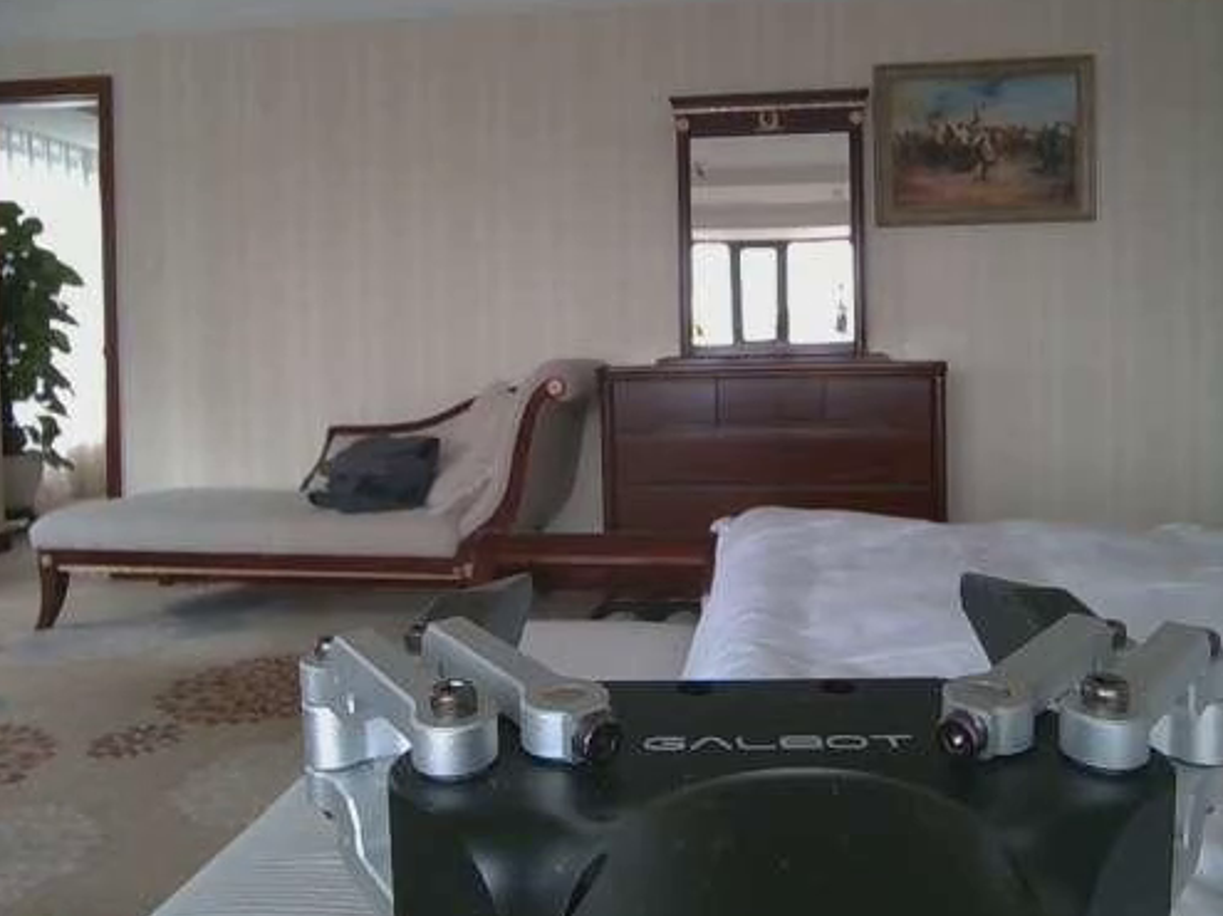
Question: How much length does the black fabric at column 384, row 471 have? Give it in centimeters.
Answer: approximately 37.3 cm

